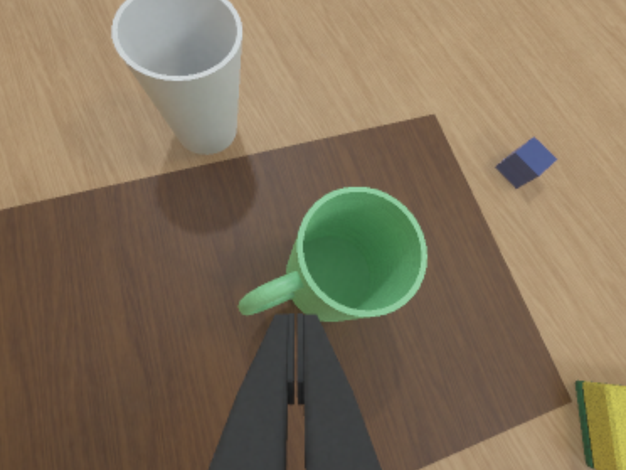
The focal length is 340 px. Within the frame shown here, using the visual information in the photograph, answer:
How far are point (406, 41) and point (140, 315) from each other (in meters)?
0.358

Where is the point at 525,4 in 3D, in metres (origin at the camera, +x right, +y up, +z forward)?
(0.245, 0.267, 0.390)

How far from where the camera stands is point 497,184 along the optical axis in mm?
319

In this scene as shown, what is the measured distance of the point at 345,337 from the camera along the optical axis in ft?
0.860

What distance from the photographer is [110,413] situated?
22.8 cm

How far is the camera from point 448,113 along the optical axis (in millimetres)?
333

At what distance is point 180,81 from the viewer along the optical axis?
0.604 feet

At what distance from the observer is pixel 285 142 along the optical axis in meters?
0.301

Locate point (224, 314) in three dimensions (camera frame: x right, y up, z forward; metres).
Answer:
(-0.066, -0.058, 0.254)

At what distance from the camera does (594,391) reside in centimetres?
26.2

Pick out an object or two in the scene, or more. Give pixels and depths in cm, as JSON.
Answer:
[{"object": "block", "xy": [525, 162], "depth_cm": 29.6}, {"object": "mug", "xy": [349, 260], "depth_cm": 27.4}, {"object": "cup", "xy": [185, 46], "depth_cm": 23.9}]

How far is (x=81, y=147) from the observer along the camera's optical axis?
27.4 centimetres

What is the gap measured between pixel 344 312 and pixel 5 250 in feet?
0.830
